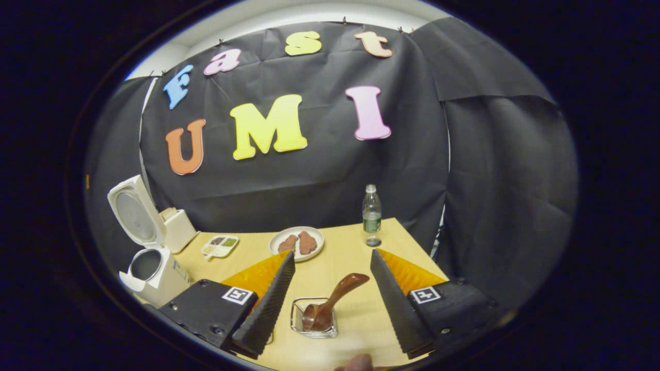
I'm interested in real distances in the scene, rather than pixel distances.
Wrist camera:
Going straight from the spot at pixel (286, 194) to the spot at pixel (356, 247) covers 16.3 inches.
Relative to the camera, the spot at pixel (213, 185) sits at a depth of 27.5 inches.
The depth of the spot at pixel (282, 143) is 27.7 inches.
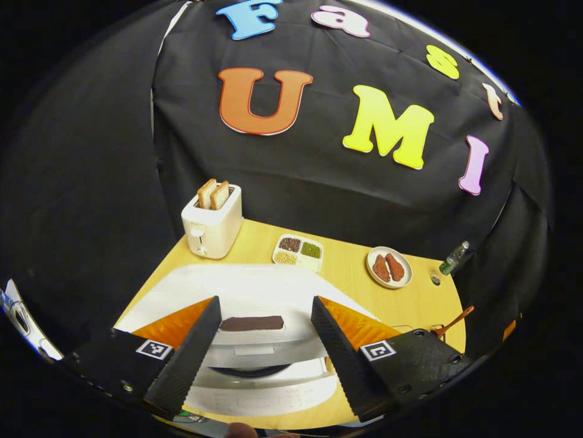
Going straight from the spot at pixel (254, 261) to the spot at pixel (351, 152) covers 22.0 inches.
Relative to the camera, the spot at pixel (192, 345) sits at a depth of 3.0 inches.
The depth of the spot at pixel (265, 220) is 32.7 inches.
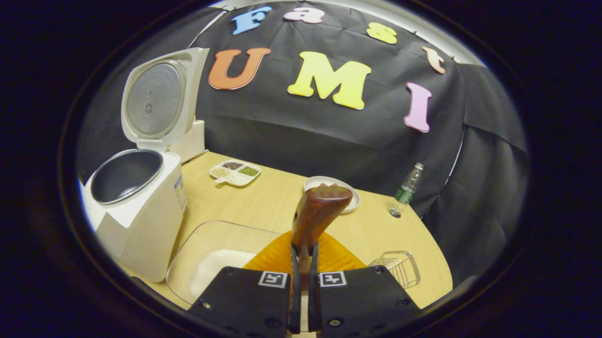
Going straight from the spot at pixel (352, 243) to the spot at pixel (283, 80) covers 30.2 inches.
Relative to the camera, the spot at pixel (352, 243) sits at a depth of 12.5 inches.
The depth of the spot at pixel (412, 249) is 11.8 inches.
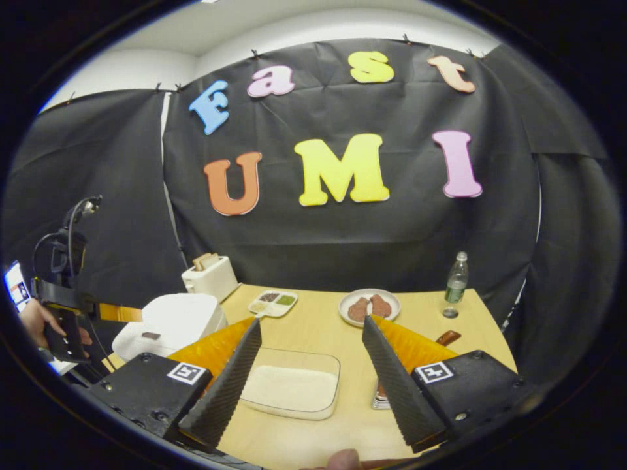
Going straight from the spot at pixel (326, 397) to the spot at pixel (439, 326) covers 15.4 inches.
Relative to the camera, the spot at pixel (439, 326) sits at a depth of 18.7 inches.
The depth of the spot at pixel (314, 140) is 31.4 inches.
